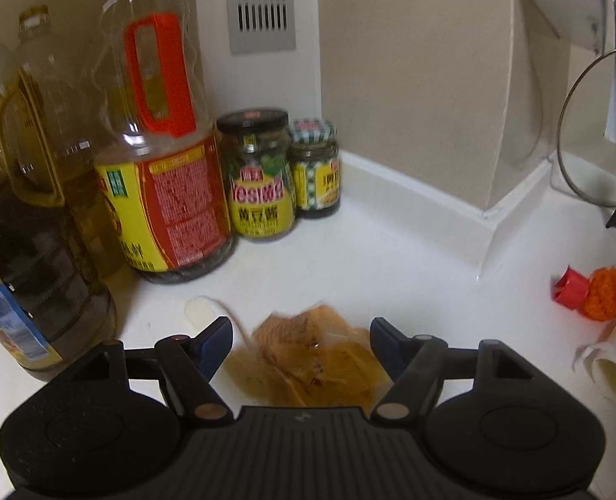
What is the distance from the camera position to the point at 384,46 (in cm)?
24.4

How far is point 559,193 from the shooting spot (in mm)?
412

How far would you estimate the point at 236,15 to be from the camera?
236mm

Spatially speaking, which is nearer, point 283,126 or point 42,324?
point 42,324

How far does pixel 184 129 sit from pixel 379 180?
19.8 cm

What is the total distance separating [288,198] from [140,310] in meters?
0.171

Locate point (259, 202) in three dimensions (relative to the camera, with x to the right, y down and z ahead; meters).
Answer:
(-0.044, -0.044, 0.277)

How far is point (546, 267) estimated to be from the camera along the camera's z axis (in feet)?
0.856

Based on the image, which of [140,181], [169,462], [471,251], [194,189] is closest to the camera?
[169,462]

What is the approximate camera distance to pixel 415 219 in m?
0.291

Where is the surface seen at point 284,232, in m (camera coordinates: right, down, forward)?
(-0.023, -0.017, 0.309)

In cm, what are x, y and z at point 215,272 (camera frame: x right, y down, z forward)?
(-8.4, 2.1, 27.5)

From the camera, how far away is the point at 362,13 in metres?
0.242

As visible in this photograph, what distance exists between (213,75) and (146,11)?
0.380ft

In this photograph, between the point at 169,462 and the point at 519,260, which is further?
the point at 519,260

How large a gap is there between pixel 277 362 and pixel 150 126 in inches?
6.94

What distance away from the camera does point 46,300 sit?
0.464ft

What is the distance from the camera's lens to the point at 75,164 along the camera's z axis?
0.637 feet

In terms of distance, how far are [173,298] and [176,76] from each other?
178 millimetres

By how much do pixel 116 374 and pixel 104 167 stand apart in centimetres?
18.1

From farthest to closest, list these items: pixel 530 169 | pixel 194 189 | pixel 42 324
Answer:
pixel 530 169, pixel 194 189, pixel 42 324

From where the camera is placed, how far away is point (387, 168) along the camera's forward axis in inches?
12.19
